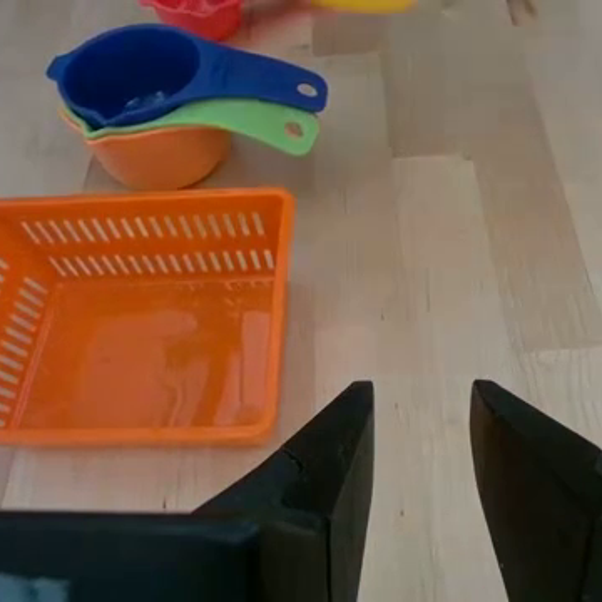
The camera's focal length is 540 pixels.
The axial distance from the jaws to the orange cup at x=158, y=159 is 0.204 meters.
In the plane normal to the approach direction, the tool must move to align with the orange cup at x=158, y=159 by 0.125 meters to the left and 0.031 meters up.
